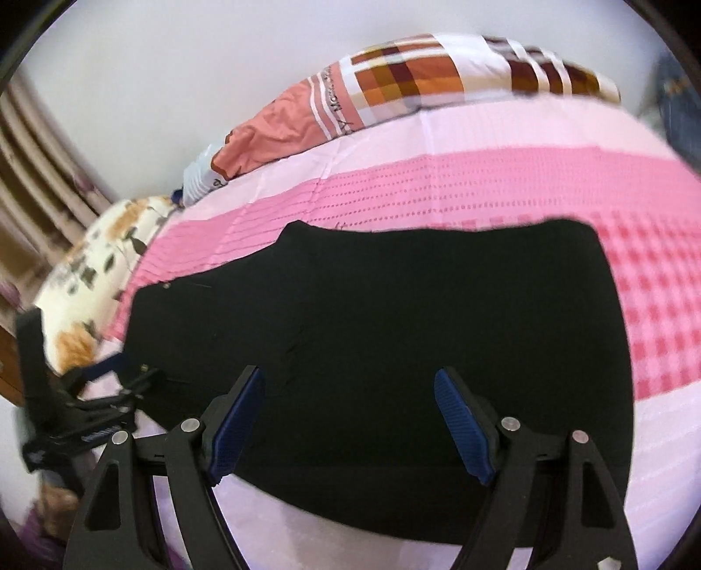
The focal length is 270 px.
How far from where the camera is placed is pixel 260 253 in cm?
28.1

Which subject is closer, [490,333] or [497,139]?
[490,333]

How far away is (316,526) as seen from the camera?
0.122 metres

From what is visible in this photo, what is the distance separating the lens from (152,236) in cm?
56.7

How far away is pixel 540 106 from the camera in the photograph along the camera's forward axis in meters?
0.270

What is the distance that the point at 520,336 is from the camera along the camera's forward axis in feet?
0.436

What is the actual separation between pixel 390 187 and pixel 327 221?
79mm

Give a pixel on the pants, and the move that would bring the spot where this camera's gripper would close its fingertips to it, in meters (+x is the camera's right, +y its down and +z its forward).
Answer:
(393,333), offset (0.027, -0.014, 0.038)

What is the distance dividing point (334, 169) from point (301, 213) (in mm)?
94

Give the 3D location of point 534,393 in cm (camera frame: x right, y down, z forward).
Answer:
(10.0, 5.1, 11.3)

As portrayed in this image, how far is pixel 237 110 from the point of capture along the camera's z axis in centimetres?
52.8

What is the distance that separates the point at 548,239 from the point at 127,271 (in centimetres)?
78.5

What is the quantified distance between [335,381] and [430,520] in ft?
0.345

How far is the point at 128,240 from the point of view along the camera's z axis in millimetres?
515

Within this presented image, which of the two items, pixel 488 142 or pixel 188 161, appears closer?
pixel 488 142

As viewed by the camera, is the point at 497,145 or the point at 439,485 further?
the point at 497,145

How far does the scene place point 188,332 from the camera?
252 millimetres

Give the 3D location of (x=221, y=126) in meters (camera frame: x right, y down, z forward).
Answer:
(-0.348, -0.468, 0.567)
